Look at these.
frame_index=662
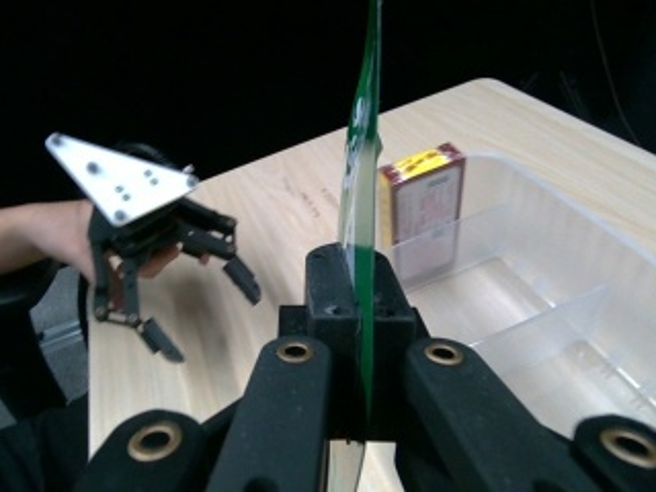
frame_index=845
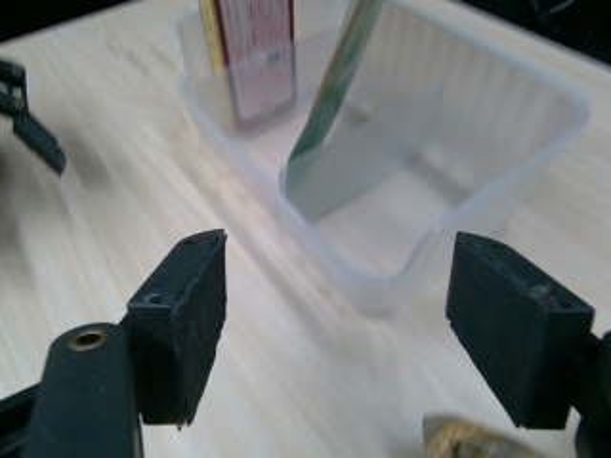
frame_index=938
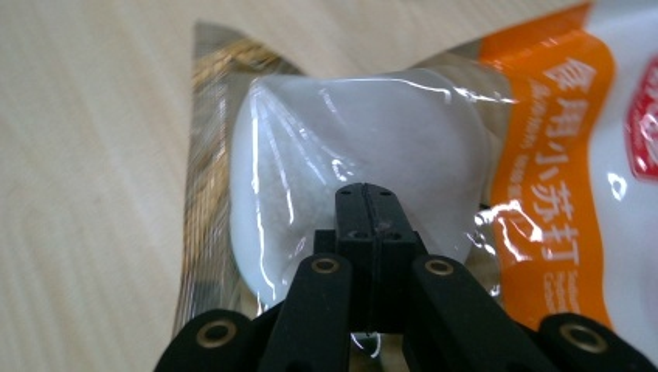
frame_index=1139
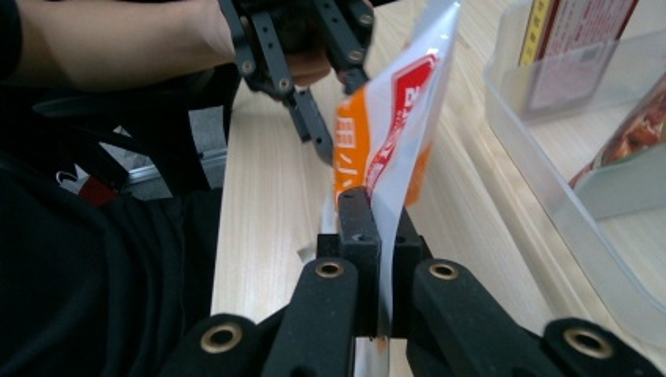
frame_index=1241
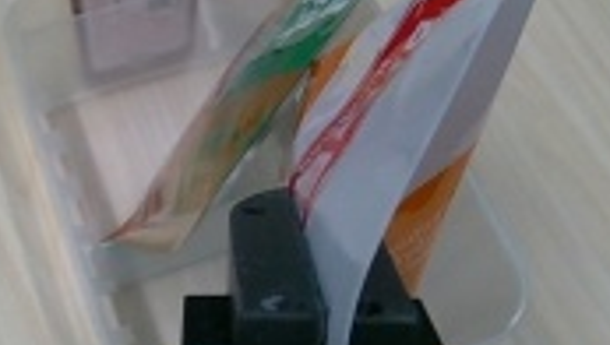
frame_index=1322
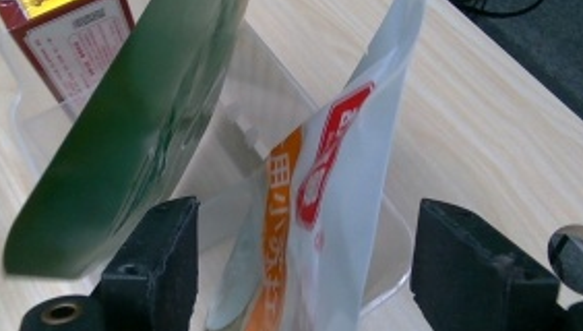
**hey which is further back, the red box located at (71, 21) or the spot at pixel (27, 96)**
the spot at pixel (27, 96)

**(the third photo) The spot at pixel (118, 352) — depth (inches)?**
4.6 inches

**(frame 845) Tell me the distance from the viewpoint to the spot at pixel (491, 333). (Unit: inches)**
3.2 inches

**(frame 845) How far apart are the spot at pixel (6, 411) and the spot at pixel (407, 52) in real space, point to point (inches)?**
11.7 inches

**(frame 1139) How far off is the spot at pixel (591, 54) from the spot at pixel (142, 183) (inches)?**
62.9 inches

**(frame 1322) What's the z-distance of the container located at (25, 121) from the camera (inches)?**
10.0 inches

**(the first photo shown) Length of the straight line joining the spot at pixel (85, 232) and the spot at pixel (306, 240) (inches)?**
8.4 inches

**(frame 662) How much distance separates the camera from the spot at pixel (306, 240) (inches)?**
18.6 inches

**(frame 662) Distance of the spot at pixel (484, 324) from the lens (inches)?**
14.4 inches

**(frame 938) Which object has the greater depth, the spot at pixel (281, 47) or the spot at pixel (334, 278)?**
the spot at pixel (281, 47)

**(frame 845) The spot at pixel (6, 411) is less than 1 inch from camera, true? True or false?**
false

